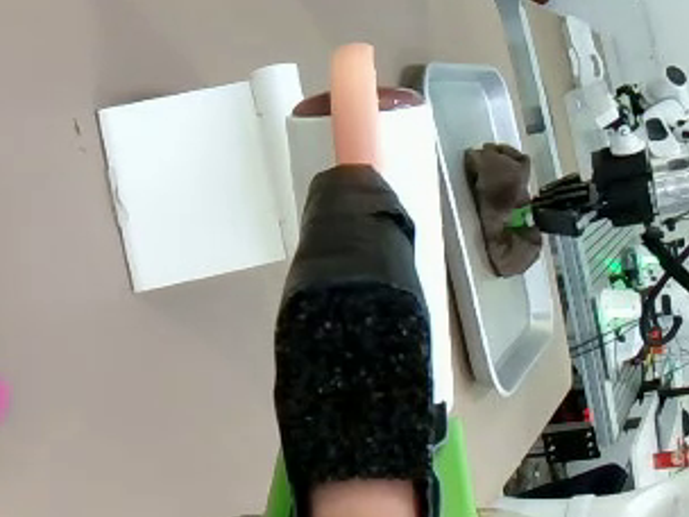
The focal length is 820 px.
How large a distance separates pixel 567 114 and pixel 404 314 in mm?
2210

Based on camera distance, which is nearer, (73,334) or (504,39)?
(73,334)

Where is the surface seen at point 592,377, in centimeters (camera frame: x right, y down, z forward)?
(65.6, 31.8, 210.4)

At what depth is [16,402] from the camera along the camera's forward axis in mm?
361

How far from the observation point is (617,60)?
3.515 meters

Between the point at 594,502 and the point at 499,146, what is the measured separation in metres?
0.501

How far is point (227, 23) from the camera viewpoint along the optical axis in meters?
0.553

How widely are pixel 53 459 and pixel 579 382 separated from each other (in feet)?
6.448

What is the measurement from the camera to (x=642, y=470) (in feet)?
7.067

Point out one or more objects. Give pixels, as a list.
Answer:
- lint roller (372, 193)

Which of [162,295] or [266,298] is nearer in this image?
[162,295]

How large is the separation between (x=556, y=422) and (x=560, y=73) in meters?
0.965

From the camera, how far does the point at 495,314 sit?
3.033 feet

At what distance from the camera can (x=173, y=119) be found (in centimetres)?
43.5

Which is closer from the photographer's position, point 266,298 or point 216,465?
point 216,465

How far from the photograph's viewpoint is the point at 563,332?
1.171 metres

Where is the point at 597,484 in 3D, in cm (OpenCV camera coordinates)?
(79.0, 70.9, 243.9)

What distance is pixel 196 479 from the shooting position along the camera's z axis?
18.10 inches
